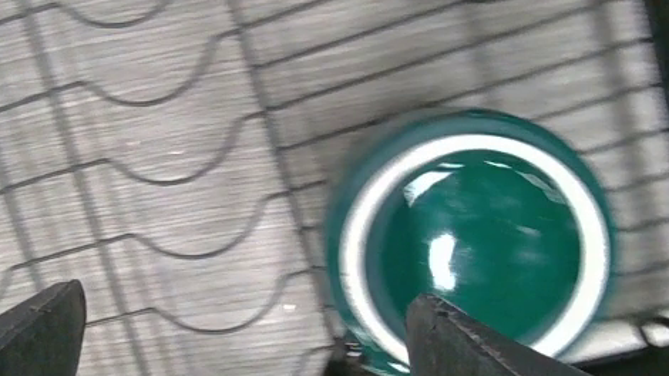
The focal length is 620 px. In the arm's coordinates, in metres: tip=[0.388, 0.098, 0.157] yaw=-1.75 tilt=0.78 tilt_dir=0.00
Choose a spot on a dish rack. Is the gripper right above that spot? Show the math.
Dish rack: pixel (60, 89)
Going straight down, the gripper lands at: (295, 239)
Gap right in the picture ≈ -0.104 m
Gap up in the picture ≈ 0.065 m
Picture right, in the arm's axes = (cos(yaw), sin(yaw)) = (cos(-1.75), sin(-1.75)) = (-0.178, -0.984)
Picture up, in the arm's axes = (-sin(yaw), cos(yaw)) = (0.984, -0.178)
Move = gap right * picture right + gap up * picture up = -0.104 * (-0.178, -0.984) + 0.065 * (0.984, -0.178) = (0.082, 0.091) m
New position = tip + move = (0.388, 0.098) + (0.082, 0.091) = (0.470, 0.189) m
Length of the move = sqrt(0.082^2 + 0.091^2) = 0.122 m
Lined up (within 0.02 m)? 0.122 >= 0.02, so no
